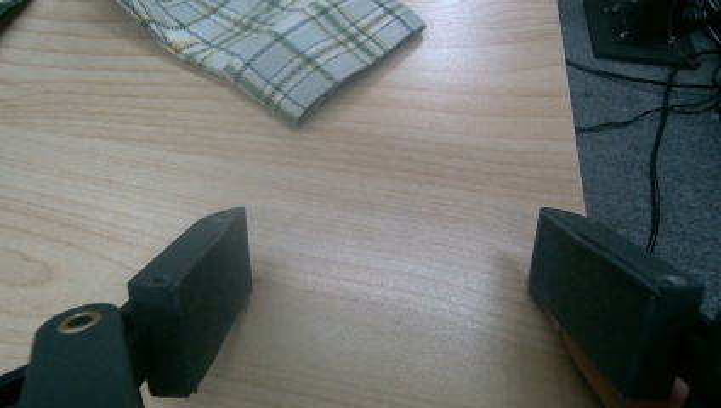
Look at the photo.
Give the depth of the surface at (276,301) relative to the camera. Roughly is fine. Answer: Approximately 0.10m
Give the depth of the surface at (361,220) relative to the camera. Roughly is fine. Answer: Approximately 0.11m
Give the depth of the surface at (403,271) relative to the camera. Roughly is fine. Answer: Approximately 0.10m
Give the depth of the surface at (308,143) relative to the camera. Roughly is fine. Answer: Approximately 0.13m
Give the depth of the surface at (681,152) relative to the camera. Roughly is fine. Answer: Approximately 0.96m
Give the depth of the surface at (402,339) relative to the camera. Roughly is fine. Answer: Approximately 0.10m
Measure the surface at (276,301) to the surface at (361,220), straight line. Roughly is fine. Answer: Approximately 0.03m
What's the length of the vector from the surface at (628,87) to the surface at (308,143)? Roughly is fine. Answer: Approximately 1.28m
